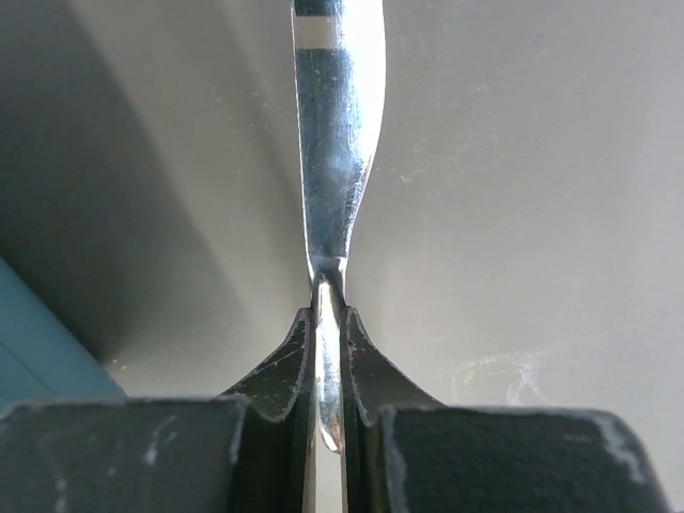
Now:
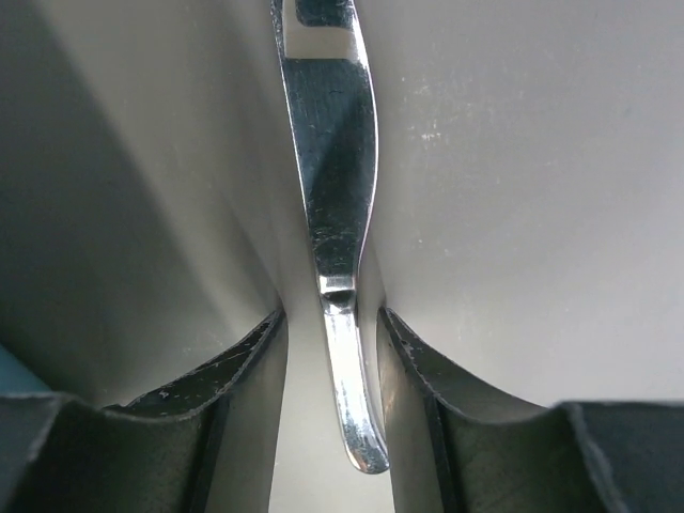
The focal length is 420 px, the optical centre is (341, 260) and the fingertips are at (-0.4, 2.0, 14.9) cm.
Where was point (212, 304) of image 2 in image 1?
[204, 245]
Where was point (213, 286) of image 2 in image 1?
[204, 227]
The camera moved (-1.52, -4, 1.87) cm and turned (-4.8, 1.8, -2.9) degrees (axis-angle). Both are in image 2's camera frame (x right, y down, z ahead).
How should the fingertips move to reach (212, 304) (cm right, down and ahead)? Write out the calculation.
Match in image 1: (204, 245)
Lens distortion: small
Corrected for the turn = (204, 245) rotated by (4.8, -1.8, 2.9) degrees = (190, 202)
Shift in y = 202 - 304 = -102 px
Pixels from centre = 202 - 260 = -58 px
Depth = (focal length * move down - pixels from centre * move ahead) / shift = (420 * (-4) - (-58) * 1.87) / (-102) = (-1680 - (-108.46)) / (-102) = -1571.54 / (-102) = 15.4 cm
Right of the camera = (x - centre x) * depth / focal length = (212 - 341) * 15.4 / 420 = -4.7 cm
Down from the camera = (y - centre y) * depth / focal length = (304 - 260) * 15.4 / 420 = 1.6 cm
From the fingertips = (right, down, depth) - fingertips = (-4.7, 1.6, 15.4) - (-0.4, 2.0, 14.9) = (-4.3, -0.4, 0.5) cm
Is that point where the fingertips would close? maybe
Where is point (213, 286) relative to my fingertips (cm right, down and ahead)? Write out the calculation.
Match in image 1: (204, 227)
Lens distortion: small
Corrected for the turn = (204, 227) rotated by (4.8, -1.8, 2.9) degrees = (190, 183)
Shift in y = 183 - 286 = -103 px
Pixels from centre = 183 - 260 = -77 px
Depth = (focal length * move down - pixels from centre * move ahead) / shift = (420 * (-4) - (-77) * 1.87) / (-103) = (-1680 - (-143.99)) / (-103) = -1536.01 / (-103) = 14.9 cm
Right of the camera = (x - centre x) * depth / focal length = (213 - 341) * 14.9 / 420 = -4.5 cm
Down from the camera = (y - centre y) * depth / focal length = (286 - 260) * 14.9 / 420 = 0.9 cm
From the fingertips = (right, down, depth) - fingertips = (-4.5, 0.9, 14.9) - (-0.4, 2.0, 14.9) = (-4.1, -1.1, 0.0) cm
Is that point where the fingertips would close? maybe
